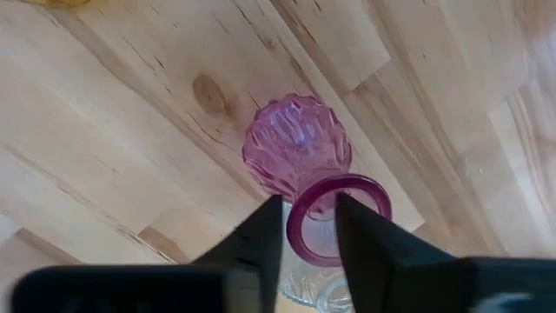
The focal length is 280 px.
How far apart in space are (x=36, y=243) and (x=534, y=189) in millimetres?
416

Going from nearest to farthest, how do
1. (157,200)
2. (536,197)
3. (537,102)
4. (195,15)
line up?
(195,15) < (157,200) < (537,102) < (536,197)

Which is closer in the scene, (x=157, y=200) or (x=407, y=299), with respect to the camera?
(x=407, y=299)

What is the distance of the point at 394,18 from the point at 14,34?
0.220m

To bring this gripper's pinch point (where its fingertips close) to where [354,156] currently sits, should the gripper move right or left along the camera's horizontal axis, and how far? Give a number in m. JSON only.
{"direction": "right", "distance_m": 0.044}

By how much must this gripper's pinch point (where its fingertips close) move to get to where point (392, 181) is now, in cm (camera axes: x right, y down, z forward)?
(7.9, 0.2, 12.1)

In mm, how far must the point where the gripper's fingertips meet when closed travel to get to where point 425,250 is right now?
51

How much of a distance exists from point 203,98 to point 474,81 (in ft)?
0.647

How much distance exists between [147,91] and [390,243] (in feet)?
0.533

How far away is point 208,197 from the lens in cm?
20.6

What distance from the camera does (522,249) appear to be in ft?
0.959

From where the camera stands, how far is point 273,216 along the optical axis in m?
0.084

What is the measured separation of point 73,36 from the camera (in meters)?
0.154

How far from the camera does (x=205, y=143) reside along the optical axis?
0.624ft

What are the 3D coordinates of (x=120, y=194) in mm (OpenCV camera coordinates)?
(-112, 26, 193)

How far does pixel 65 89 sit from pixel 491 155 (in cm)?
31.6

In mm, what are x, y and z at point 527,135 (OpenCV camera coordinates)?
(208, -18, 237)

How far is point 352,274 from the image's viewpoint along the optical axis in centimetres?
8.5

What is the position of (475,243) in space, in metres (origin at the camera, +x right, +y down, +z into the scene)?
(0.190, 0.086, 0.276)

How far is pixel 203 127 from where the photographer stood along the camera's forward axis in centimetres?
18.6

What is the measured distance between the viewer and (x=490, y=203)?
259 millimetres

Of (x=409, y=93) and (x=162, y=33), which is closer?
(x=162, y=33)

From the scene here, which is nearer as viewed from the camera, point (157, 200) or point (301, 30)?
point (301, 30)

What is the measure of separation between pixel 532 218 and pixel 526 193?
3.6 centimetres

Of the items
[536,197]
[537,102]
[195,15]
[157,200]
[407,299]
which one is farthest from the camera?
[536,197]

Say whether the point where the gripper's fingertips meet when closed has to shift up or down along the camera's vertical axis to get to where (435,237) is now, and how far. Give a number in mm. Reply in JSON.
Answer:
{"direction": "down", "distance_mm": 58}

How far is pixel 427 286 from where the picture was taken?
0.048m
